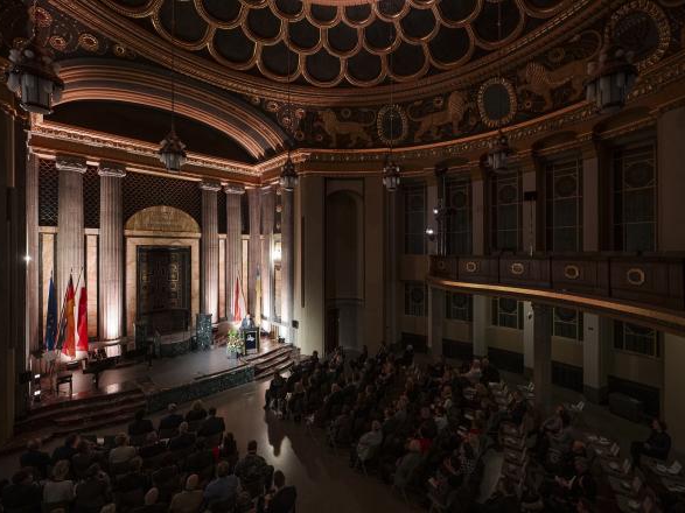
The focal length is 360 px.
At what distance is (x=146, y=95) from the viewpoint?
1288 centimetres

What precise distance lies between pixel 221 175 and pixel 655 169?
1567 centimetres

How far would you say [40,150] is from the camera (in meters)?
11.9

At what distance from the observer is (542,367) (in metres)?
9.23

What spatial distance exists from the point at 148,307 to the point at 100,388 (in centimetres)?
459

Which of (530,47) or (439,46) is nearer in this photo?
(530,47)

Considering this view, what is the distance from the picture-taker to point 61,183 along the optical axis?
12.3m

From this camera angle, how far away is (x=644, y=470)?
6.37m

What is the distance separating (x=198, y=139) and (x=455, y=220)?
38.4ft

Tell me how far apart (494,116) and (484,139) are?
2.76ft

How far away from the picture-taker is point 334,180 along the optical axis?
50.5 ft

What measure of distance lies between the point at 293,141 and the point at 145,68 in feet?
18.5

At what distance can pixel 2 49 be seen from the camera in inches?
300

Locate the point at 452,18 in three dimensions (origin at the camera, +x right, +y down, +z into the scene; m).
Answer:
(3.87, -8.39, 12.47)

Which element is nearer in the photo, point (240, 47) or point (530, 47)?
point (530, 47)

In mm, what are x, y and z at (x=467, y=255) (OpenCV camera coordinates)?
(4043, -21, 11448)

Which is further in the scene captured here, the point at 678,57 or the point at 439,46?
the point at 439,46

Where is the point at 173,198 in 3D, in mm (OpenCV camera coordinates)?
(-7078, -2426, 15177)

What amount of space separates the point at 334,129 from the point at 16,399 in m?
13.2

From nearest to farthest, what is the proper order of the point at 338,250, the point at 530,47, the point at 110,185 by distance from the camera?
the point at 530,47 → the point at 110,185 → the point at 338,250

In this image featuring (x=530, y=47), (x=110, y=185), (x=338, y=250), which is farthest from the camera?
(x=338, y=250)

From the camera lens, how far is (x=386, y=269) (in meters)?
15.6

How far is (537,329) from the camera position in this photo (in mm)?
9302
